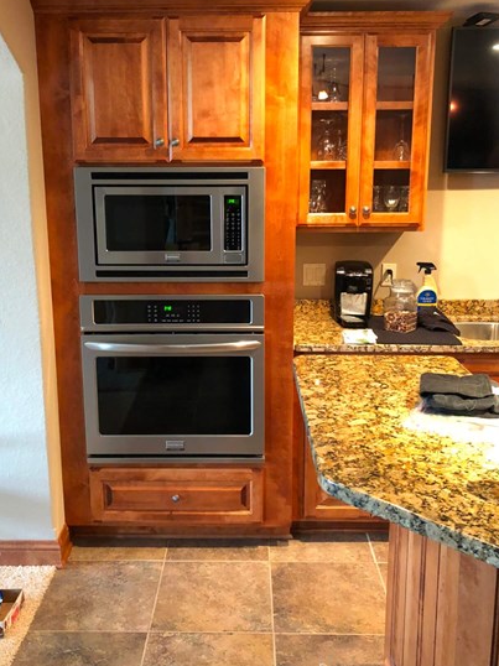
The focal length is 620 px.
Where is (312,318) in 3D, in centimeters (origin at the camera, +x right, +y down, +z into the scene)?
(30, -7, 302)

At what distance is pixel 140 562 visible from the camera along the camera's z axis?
8.74 ft

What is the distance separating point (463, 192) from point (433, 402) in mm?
1822

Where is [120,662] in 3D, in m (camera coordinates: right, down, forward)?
(-0.43, 1.11, 2.11)

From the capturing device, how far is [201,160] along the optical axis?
7.88 feet

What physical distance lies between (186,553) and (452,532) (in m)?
1.87

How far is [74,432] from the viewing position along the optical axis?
264 centimetres

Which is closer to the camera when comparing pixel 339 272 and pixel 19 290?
pixel 19 290

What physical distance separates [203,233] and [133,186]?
33 cm

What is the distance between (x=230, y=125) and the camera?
2379 millimetres

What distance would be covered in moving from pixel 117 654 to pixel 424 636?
45.6 inches

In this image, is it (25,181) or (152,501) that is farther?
(152,501)

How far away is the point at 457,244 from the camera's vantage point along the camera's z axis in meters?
3.16

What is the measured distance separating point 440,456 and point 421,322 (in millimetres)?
1573

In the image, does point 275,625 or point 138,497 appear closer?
point 275,625

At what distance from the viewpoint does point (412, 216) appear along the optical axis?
108 inches

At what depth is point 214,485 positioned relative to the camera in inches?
106

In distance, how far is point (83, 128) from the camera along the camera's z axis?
2.36m

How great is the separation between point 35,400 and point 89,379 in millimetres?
232

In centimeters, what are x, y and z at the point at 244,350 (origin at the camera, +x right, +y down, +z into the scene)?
(-2, 7, 255)

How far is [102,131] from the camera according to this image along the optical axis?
238 cm
